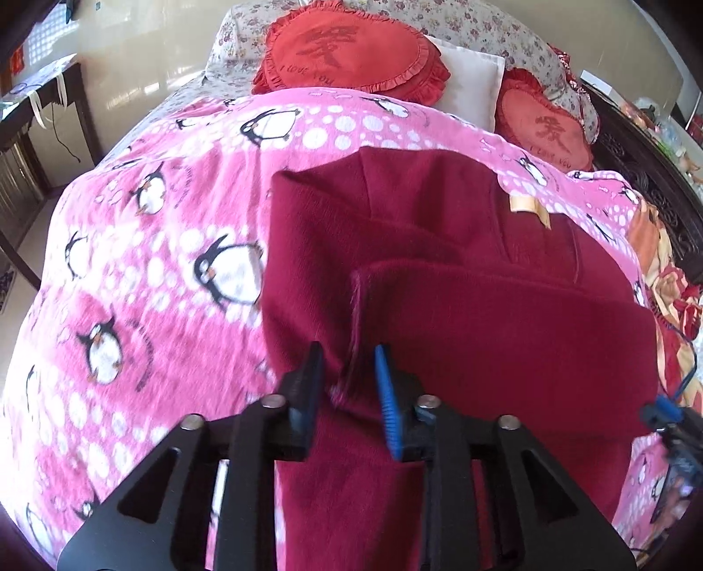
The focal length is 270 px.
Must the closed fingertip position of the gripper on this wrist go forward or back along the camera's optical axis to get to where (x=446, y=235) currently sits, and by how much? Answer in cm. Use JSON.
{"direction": "forward", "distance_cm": 2.8}

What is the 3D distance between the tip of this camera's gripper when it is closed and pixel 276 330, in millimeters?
40

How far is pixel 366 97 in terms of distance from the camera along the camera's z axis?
0.230 m

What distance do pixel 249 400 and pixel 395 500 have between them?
101 mm

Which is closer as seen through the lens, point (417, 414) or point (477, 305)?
point (417, 414)

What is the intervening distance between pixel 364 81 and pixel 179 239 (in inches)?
18.11

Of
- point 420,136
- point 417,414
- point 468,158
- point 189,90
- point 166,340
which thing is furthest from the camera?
point 189,90

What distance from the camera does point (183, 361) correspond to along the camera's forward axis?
14.3cm

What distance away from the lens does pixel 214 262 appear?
16.3 centimetres

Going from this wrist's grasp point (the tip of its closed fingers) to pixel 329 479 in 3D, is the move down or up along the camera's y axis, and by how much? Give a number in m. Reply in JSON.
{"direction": "down", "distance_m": 0.064}

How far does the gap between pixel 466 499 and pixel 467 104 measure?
686mm

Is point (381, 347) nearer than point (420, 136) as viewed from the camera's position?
Yes

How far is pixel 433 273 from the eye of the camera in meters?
0.134

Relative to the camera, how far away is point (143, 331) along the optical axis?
0.143 m

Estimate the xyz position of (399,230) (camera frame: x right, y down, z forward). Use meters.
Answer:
(0.027, -0.030, 0.139)

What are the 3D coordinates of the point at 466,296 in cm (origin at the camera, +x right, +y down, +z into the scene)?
(6.5, 0.5, 13.8)

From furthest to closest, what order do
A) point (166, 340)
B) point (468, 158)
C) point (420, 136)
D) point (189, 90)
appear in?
point (189, 90)
point (420, 136)
point (468, 158)
point (166, 340)

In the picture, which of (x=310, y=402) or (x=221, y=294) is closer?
(x=310, y=402)

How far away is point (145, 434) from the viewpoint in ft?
0.374

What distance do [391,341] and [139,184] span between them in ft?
0.788

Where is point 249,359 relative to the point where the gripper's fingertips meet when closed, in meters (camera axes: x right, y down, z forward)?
(-0.060, 0.010, 0.024)

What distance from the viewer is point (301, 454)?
0.067 meters

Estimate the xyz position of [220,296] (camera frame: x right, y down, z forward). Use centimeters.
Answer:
(-8.3, 0.6, 16.3)

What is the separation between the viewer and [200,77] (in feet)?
1.792

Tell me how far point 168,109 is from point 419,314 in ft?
2.207

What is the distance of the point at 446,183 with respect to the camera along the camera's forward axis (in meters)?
0.162

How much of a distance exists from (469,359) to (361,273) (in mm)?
75
